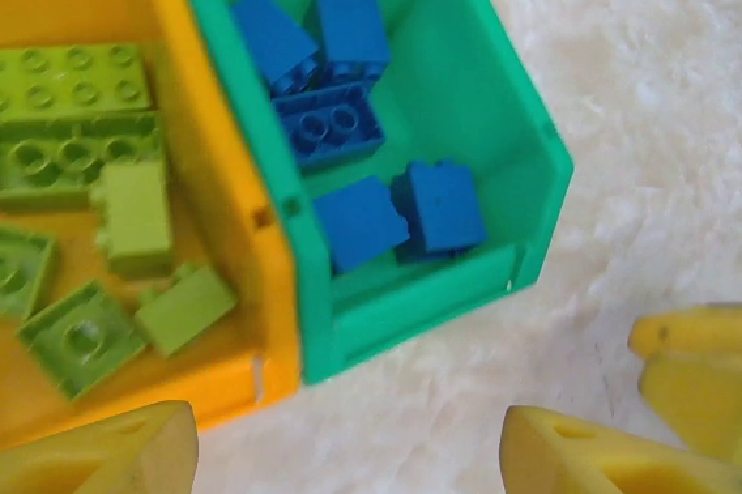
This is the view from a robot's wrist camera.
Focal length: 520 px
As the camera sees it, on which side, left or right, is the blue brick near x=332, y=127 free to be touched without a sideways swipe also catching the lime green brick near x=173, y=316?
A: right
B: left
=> A
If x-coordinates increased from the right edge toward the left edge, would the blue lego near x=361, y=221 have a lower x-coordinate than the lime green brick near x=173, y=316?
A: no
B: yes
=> B
